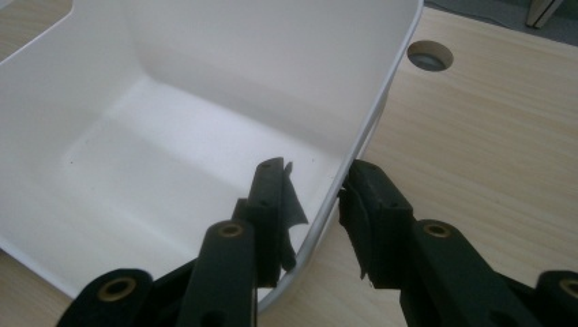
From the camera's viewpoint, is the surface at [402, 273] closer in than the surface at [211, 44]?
Yes.

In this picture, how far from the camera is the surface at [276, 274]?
7.5 centimeters.

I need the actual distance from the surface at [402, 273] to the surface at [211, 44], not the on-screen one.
24.1 centimeters.

